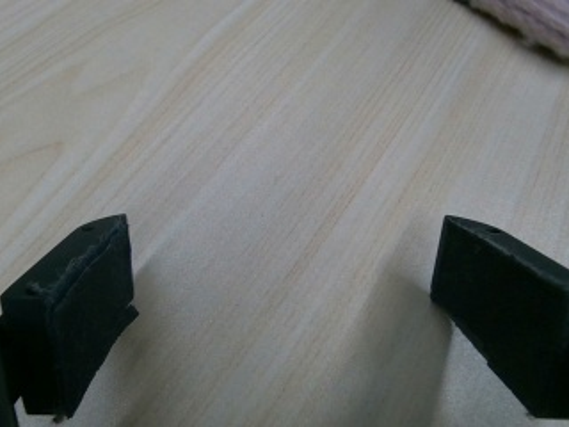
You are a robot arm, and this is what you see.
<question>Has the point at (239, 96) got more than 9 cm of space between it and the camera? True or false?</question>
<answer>true</answer>
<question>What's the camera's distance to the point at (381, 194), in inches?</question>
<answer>about 4.8 in</answer>
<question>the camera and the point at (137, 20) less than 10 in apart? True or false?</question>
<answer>true</answer>
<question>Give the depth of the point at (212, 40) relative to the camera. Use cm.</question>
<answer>about 14.9 cm</answer>
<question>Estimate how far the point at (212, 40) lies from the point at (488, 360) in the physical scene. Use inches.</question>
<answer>about 5.4 in</answer>
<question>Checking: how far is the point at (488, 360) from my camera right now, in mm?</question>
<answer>about 80 mm</answer>
